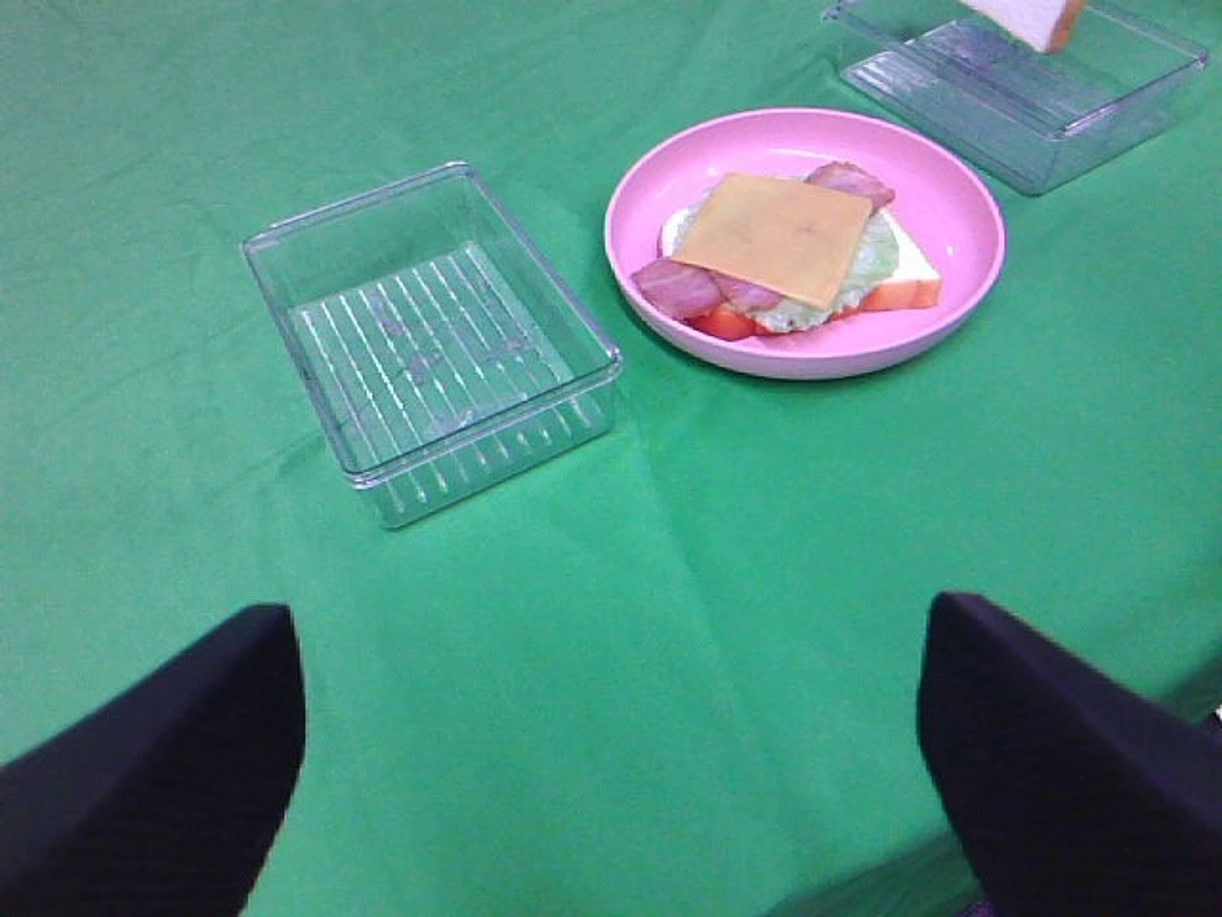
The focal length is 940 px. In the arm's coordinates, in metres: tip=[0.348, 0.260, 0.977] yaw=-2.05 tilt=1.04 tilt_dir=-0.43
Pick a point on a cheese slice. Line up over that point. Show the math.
Cheese slice: pixel (778, 234)
Where the gripper would land: below the picture
Gap right in the picture ≈ 0.078 m
Gap up in the picture ≈ 0.338 m
Picture right, in the arm's axes = (cos(yaw), sin(yaw)) = (cos(-2.05), sin(-2.05)) = (-0.461, -0.887)
Picture up, in the arm's axes = (-sin(yaw), cos(yaw)) = (0.887, -0.461)
Move = gap right × picture right + gap up × picture up = 0.078 × (-0.461, -0.887) + 0.338 × (0.887, -0.461) = (0.264, -0.225) m
Target = tip + move = (0.348, 0.260) + (0.264, -0.225) = (0.612, 0.035) m
Distance to move = √(0.264² + (-0.225)²) = 0.347 m
Already lined up (within 0.02 m)? 0.347 ≥ 0.02, so no
